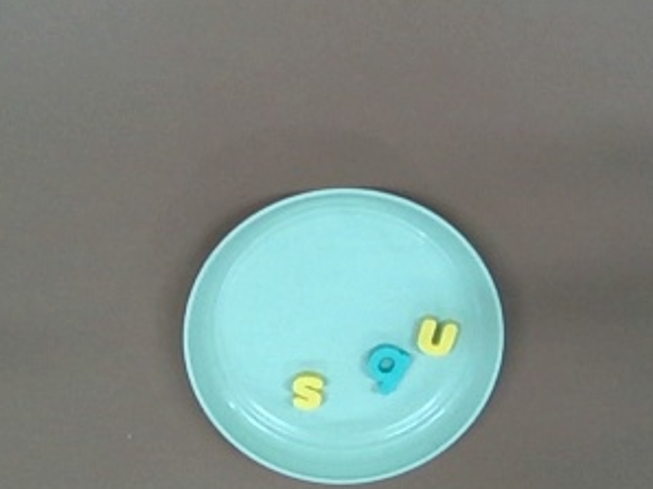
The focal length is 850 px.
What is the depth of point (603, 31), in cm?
50.0
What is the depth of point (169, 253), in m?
0.528
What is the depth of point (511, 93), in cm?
50.8
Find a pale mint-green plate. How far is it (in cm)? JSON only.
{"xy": [325, 277], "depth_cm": 53.4}
